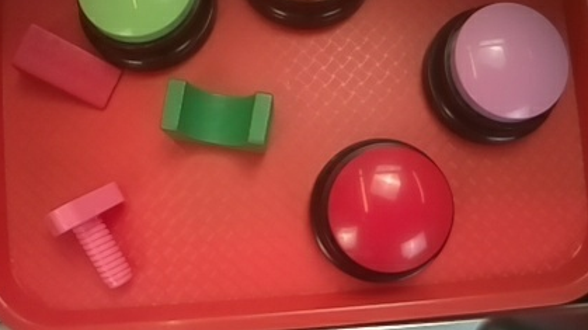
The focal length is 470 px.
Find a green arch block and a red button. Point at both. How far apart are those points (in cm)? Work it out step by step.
Green arch block: at (218, 114), depth: about 26.4 cm
Red button: at (386, 205), depth: about 25.8 cm
Difference across the image: about 10.8 cm
Depth difference = 26.4 - 25.8 = 0.6 cm
Total distance = sqrt(difference across the image^2 + depth difference^2) = sqrt(10.8^2 + 0.6^2) = 10.8 cm
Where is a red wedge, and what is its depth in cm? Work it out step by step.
Location: (65, 66)
Opposite edges: (20, 43), (112, 91)
Size in the image = sqrt((112 - 20)^2 + (91 - 43)^2) = 104 px
Physical size: about 6.1 cm
Distance from the camera = focal length * physical size / size in the image = 470 * 6.1 / 104 = 27.6 cm
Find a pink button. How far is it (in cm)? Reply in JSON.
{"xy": [505, 66], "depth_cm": 26.2}
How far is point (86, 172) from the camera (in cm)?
28.5
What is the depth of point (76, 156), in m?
0.285
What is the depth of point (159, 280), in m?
0.285
